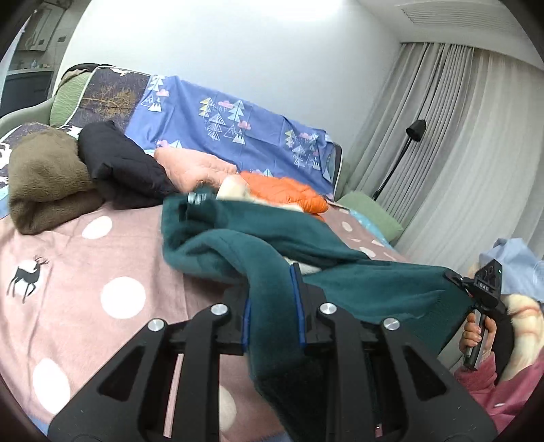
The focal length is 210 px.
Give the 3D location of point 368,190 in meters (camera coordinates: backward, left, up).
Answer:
(-1.584, -0.793, 0.214)

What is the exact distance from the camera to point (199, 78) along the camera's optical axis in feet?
3.522

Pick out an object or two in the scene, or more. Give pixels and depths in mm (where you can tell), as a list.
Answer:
- dark green fleece sweater (374, 289)
- peach jacket (194, 163): 511 mm
- green pillow (371, 210): 1342 mm
- brown garment (44, 176)
- pink dotted blanket (85, 272)
- orange jacket (286, 190): 696 mm

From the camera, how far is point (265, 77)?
1.221 m

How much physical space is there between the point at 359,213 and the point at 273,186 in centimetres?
81.2

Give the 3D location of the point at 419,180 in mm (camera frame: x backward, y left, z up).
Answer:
(-1174, -1022, 248)

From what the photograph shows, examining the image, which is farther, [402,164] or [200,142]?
[402,164]

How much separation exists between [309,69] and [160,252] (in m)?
1.583

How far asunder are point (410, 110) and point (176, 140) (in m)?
1.714

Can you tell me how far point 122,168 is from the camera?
1.039ft

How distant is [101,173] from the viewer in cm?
27.5

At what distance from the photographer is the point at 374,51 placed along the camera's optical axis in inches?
49.77

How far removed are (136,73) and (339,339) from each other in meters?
1.442

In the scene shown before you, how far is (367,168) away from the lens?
63.87 inches

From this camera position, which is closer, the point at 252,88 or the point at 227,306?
the point at 227,306

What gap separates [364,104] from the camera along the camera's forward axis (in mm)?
1563

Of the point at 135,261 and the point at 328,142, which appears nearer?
the point at 135,261

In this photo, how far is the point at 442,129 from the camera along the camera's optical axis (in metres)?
1.007
